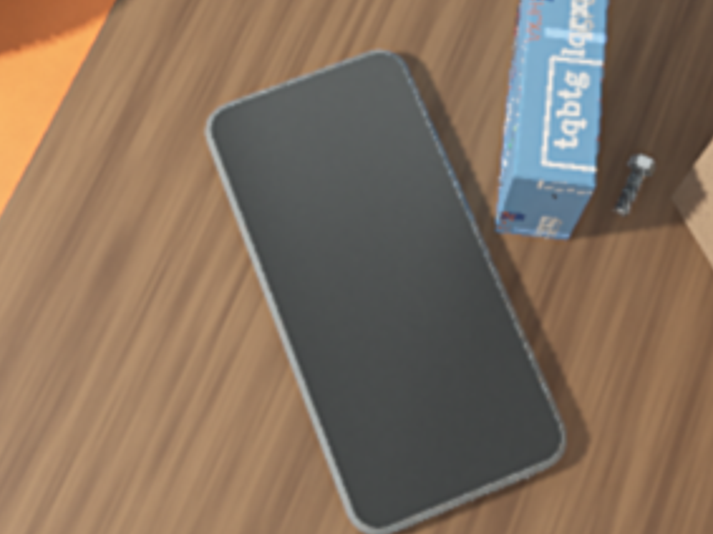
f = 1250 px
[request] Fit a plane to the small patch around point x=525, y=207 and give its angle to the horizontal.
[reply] ~90°.
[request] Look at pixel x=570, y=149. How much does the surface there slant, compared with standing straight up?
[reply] ~90°.
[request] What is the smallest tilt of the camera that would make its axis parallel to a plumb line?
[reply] ~14°.
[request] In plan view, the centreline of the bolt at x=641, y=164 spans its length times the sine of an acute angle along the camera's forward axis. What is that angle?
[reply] ~63°.
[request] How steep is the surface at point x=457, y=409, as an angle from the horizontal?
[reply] ~0°.
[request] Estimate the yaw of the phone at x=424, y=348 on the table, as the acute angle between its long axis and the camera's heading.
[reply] ~17°.
